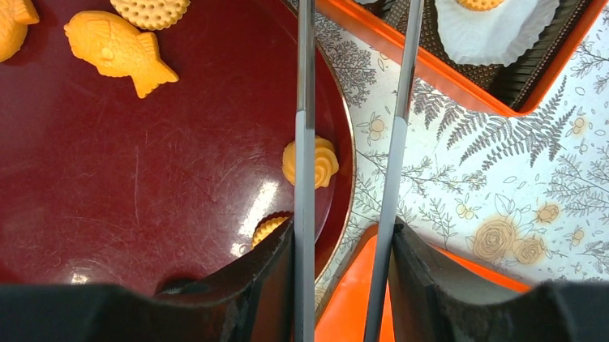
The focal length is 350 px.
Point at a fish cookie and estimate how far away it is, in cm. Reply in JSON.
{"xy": [119, 49], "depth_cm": 20.9}
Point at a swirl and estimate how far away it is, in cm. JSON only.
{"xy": [324, 155], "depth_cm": 25.3}
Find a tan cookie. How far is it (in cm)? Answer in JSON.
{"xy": [485, 0], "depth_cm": 24.2}
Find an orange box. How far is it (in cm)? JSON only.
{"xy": [339, 8], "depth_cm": 19.8}
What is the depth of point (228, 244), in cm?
27.1
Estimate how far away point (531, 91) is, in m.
0.232
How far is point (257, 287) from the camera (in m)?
0.075
